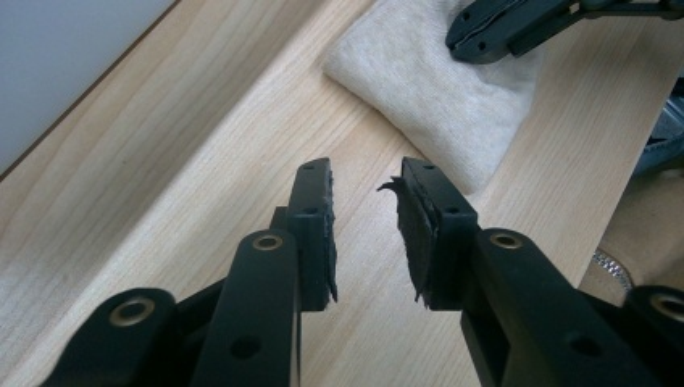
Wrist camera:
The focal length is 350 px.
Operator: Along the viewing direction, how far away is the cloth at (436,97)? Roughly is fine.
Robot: Approximately 144 mm.
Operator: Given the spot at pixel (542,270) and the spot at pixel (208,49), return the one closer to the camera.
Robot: The spot at pixel (542,270).
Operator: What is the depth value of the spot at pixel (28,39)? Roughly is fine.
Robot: Approximately 110 mm.
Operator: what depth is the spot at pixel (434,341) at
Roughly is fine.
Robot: Approximately 148 mm.
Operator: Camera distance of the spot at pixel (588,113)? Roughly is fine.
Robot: Approximately 182 mm.
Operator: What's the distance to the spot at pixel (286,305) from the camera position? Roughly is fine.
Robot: Approximately 56 mm.
